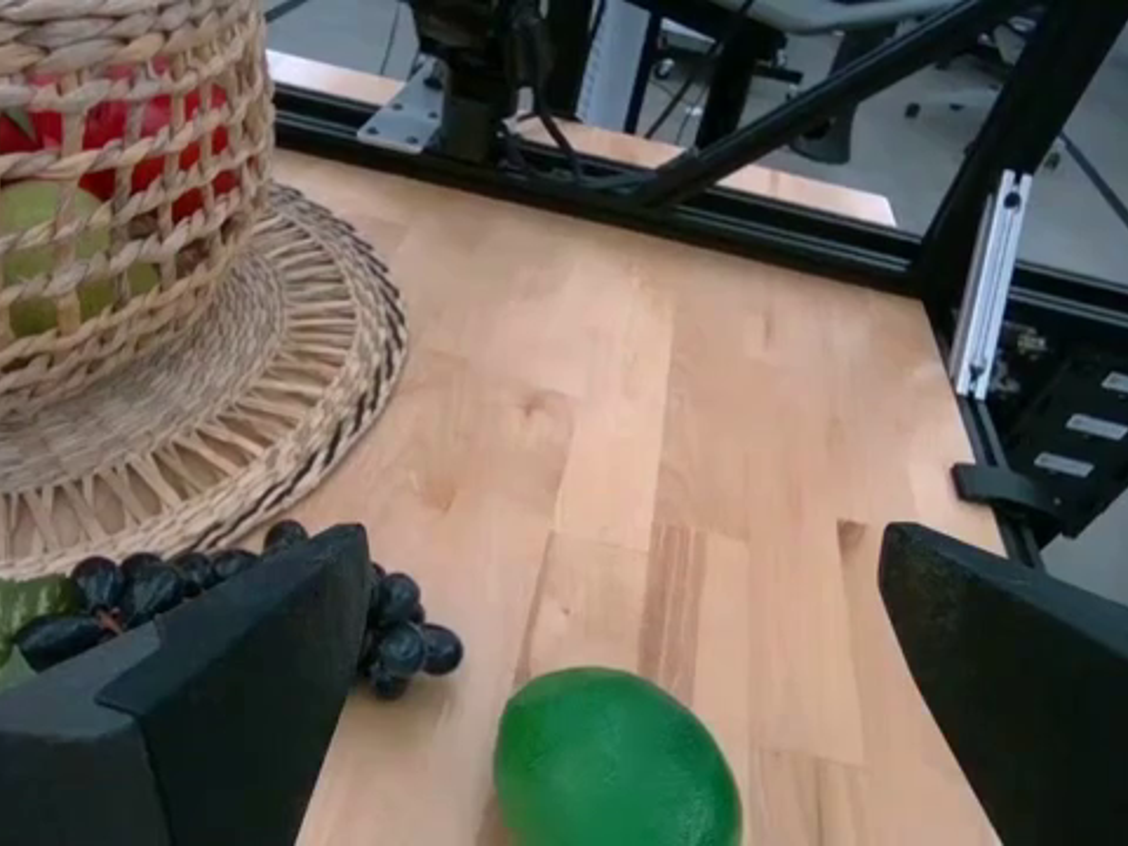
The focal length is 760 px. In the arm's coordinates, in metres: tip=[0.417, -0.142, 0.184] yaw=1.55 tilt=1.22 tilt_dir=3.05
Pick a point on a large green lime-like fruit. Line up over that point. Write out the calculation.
Large green lime-like fruit: pixel (609, 767)
Spot straight below the gripper: below the image
Gap right in the image: about 0.032 m
Gap up in the image: about 0.032 m
Image right, in the arm's axes = (cos(yaw), sin(yaw)) = (cos(1.55), sin(1.55)) = (0.021, 1.000)
Image up, in the arm's axes = (-sin(yaw), cos(yaw)) = (-1.000, 0.021)
Move = gap right * image right + gap up * image up = 0.032 * (0.021, 1.000) + 0.032 * (-1.000, 0.021) = (-0.031, 0.033) m
Goal = tip + move = (0.417, -0.142) + (-0.031, 0.033) = (0.386, -0.109) m
Length of the move = sqrt((-0.031)^2 + 0.033^2) = 0.045 m
Lined up before the move (within 0.02 m)? 0.045 >= 0.02, so no
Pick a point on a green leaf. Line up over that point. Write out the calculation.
Green leaf: pixel (5, 602)
Spot straight below the gripper: below the image
Gap right in the image: about -0.155 m
Gap up in the image: about 0.072 m
Image right, in the arm's axes = (cos(yaw), sin(yaw)) = (cos(1.55), sin(1.55)) = (0.021, 1.000)
Image up, in the arm's axes = (-sin(yaw), cos(yaw)) = (-1.000, 0.021)
Move = gap right * image right + gap up * image up = -0.155 * (0.021, 1.000) + 0.072 * (-1.000, 0.021) = (-0.075, -0.153) m
Goal = tip + move = (0.417, -0.142) + (-0.075, -0.153) = (0.342, -0.295) m
Length of the move = sqrt((-0.075)^2 + (-0.153)^2) = 0.170 m
Lined up before the move (within 0.02 m)? 0.170 >= 0.02, so no
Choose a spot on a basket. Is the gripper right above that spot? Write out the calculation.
Basket: pixel (31, 137)
Spot straight below the gripper: below the image
Gap right in the image: about -0.166 m
Gap up in the image: about 0.162 m
Image right, in the arm's axes = (cos(yaw), sin(yaw)) = (cos(1.55), sin(1.55)) = (0.021, 1.000)
Image up, in the arm's axes = (-sin(yaw), cos(yaw)) = (-1.000, 0.021)
Move = gap right * image right + gap up * image up = -0.166 * (0.021, 1.000) + 0.162 * (-1.000, 0.021) = (-0.165, -0.163) m
Goal = tip + move = (0.417, -0.142) + (-0.165, -0.163) = (0.252, -0.305) m
Length of the move = sqrt((-0.165)^2 + (-0.163)^2) = 0.232 m
Lined up (within 0.02 m)? 0.232 >= 0.02, so no
